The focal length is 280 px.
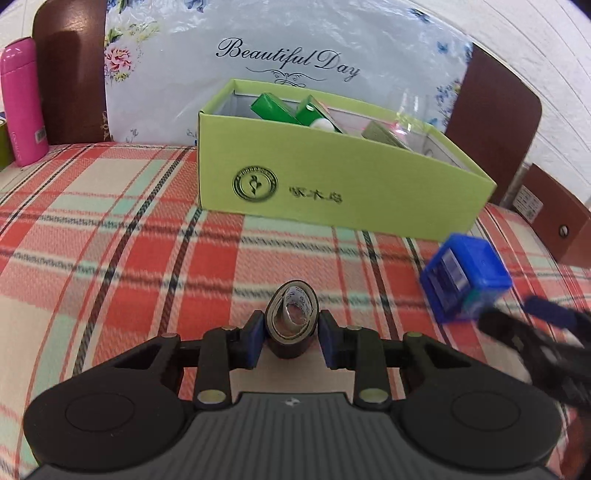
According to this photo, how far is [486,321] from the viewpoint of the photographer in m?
0.131

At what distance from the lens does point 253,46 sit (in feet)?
0.836

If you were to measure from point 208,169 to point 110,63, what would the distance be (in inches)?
9.68

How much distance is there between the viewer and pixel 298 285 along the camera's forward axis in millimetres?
153

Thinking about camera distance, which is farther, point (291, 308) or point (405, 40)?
point (405, 40)

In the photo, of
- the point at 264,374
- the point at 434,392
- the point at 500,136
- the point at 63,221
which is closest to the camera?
the point at 434,392

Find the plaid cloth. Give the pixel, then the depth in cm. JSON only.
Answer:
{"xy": [111, 229], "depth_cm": 19.3}

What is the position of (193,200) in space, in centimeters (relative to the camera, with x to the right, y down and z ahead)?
(-9.0, -4.6, 23.8)

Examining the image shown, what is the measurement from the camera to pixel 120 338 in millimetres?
138

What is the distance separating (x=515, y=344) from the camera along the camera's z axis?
0.111 m

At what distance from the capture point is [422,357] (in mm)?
77

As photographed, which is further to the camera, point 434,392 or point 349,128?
point 349,128

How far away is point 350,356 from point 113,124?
40.3 centimetres

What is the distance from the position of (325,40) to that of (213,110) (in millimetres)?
178

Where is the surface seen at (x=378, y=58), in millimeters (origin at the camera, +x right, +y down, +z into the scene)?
(108, -239, 268)

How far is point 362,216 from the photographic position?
0.243 metres

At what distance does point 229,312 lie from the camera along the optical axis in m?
0.170

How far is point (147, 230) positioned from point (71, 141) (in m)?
0.290
